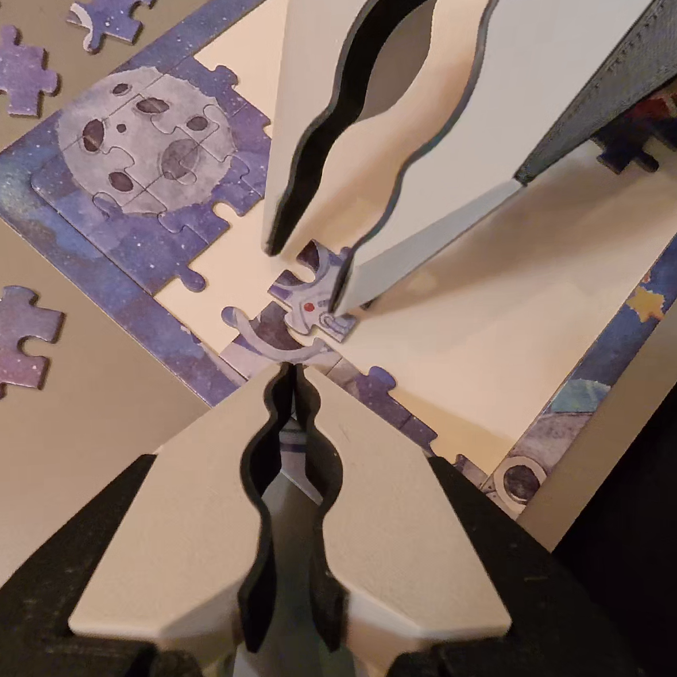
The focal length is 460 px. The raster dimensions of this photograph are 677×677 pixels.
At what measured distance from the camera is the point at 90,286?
155 millimetres

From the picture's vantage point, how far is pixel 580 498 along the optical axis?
6.09 inches

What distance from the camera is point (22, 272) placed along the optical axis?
6.04 inches

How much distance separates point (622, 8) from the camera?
102 mm

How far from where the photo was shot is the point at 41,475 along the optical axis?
0.128 m

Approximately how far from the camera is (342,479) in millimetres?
89

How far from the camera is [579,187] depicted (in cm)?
20.5

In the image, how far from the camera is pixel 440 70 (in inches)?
8.55

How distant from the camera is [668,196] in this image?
0.691 feet
